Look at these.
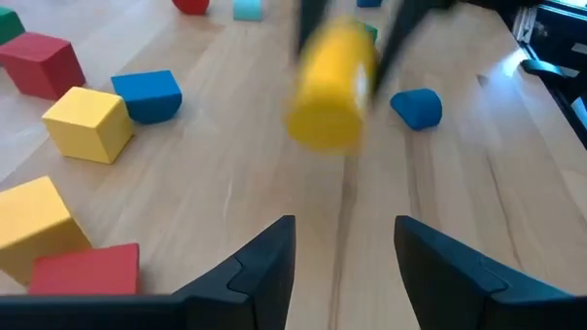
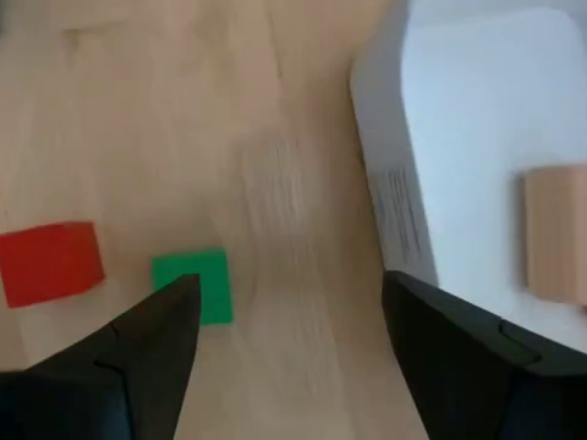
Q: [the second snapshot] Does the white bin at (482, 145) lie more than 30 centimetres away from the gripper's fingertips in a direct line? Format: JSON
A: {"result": false}
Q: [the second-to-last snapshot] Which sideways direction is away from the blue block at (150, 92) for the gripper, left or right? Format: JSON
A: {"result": "right"}
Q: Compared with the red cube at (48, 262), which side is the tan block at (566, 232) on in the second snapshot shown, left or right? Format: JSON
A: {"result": "right"}
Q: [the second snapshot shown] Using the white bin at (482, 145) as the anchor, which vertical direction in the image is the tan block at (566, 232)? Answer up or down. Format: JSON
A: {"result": "down"}
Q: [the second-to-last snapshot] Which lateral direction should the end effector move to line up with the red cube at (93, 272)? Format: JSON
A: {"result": "left"}
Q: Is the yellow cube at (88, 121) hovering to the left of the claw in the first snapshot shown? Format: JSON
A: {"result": true}
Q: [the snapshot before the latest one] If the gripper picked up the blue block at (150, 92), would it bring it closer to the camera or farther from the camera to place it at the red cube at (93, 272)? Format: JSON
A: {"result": "closer"}
